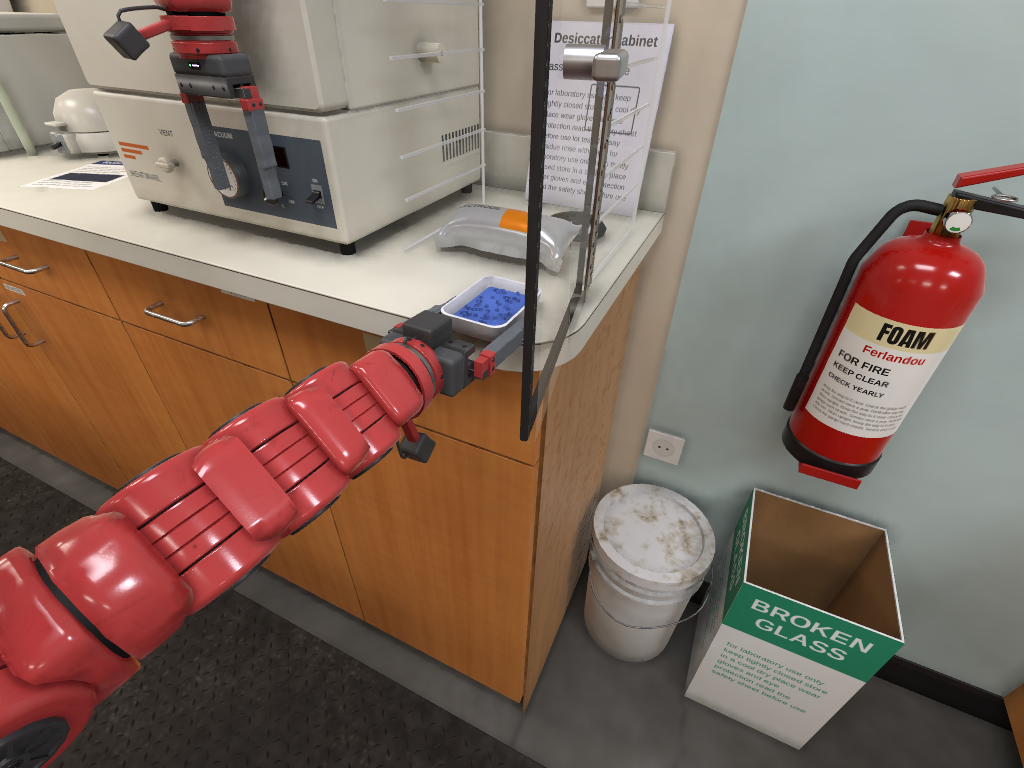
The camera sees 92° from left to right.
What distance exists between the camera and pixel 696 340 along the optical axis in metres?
1.01

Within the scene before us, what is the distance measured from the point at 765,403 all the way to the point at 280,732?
1.31m

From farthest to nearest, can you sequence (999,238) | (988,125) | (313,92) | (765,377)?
(765,377), (999,238), (988,125), (313,92)

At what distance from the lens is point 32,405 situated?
4.928ft

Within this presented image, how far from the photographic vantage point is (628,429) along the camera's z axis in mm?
1211

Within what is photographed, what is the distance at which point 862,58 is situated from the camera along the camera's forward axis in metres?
0.68

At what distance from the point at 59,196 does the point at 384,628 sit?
3.685 ft

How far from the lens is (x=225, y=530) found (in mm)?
284

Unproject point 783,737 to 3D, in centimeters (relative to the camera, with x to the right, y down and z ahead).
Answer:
(62.6, 81.5, 114.8)

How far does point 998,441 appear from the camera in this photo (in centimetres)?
86.7

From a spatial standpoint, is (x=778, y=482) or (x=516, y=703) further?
(x=516, y=703)

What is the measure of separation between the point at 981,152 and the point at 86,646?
105.0 cm

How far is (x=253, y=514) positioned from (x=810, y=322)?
0.93 meters

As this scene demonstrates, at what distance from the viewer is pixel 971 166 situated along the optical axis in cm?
69.3

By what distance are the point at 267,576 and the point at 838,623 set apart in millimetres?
1438

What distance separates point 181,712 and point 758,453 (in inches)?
57.70

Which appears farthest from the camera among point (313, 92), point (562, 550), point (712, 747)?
point (712, 747)

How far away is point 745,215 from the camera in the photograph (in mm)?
847

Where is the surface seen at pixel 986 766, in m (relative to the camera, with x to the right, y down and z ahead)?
(1.075, 0.866, 1.129)

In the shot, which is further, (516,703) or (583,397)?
(516,703)

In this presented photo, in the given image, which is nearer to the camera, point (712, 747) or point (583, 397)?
point (583, 397)

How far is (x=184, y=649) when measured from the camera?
1297 millimetres

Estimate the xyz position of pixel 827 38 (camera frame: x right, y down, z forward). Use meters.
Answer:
(0.435, -0.476, 0.686)
